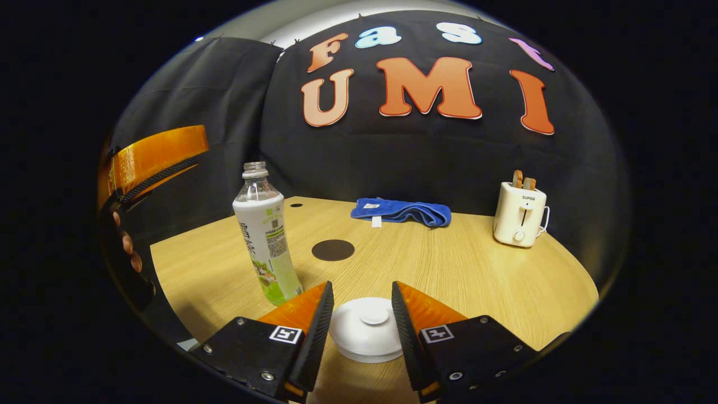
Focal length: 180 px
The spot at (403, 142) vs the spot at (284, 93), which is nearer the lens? the spot at (403, 142)
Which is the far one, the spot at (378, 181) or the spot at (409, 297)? The spot at (378, 181) is the more distant one.
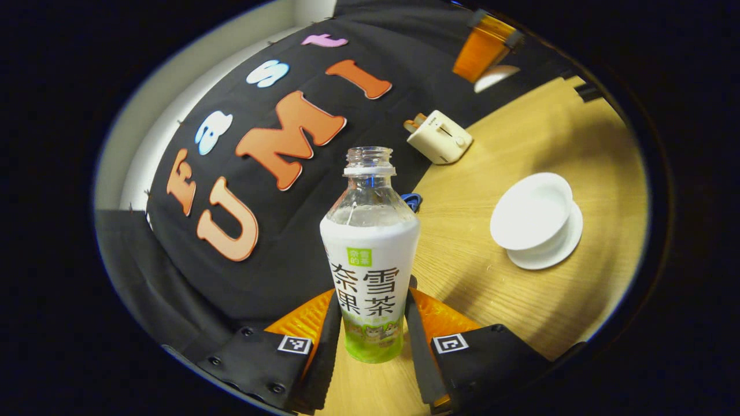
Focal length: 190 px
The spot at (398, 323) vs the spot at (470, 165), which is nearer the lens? the spot at (398, 323)
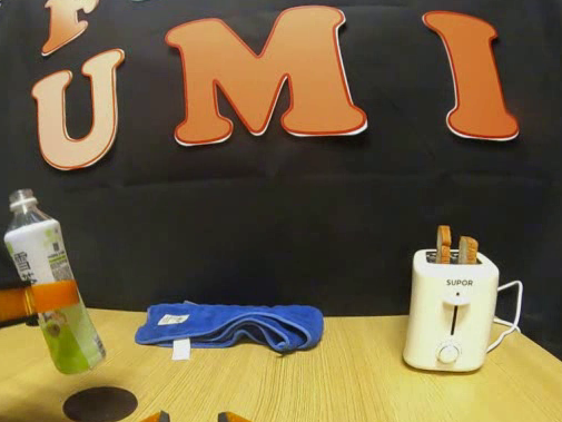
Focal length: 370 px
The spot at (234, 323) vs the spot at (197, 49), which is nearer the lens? the spot at (234, 323)
